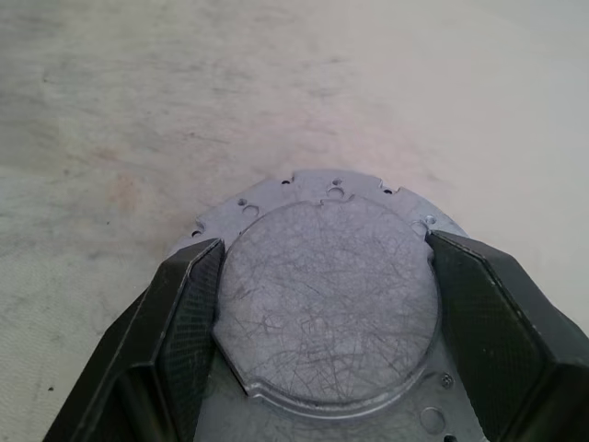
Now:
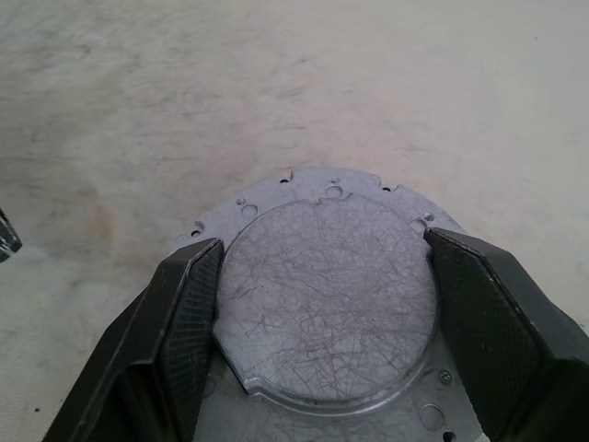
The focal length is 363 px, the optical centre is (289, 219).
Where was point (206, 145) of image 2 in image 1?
[235, 130]
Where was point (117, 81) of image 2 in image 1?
[142, 33]
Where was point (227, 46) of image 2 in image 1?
[261, 24]
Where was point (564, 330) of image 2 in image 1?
on the gripper
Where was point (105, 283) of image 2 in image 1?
[126, 261]
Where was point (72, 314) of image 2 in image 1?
[89, 289]
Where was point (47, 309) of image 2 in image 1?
[62, 280]
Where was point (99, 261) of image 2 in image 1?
[120, 236]
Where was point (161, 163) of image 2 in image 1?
[188, 139]
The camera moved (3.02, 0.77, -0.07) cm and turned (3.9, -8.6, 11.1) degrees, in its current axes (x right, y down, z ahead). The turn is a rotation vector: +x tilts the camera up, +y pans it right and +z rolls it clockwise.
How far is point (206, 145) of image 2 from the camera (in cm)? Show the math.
In image 1: (235, 130)
Lens distortion: small
Corrected for the turn = (235, 130) rotated by (-3.9, 8.6, -11.1) degrees = (277, 163)
Shift in x = 277 - 206 = 71 px
Pixels from centre = 277 - 289 = -12 px
Depth = (focal length · move right - pixels from centre · move ahead) / shift = (363 · 3.02 - (-12) · (-0.07)) / 71 = (1096.26 - 0.84) / 71 = 1095.42 / 71 = 15.4 cm
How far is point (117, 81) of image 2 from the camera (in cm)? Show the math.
In image 1: (142, 33)
Lens distortion: small
Corrected for the turn = (142, 33) rotated by (-3.9, 8.6, -11.1) degrees = (178, 96)
Shift in x = 178 - 117 = 61 px
Pixels from centre = 178 - 289 = -111 px
Depth = (focal length · move right - pixels from centre · move ahead) / shift = (363 · 3.02 - (-111) · (-0.07)) / 61 = (1096.26 - 7.77) / 61 = 1088.49 / 61 = 17.8 cm
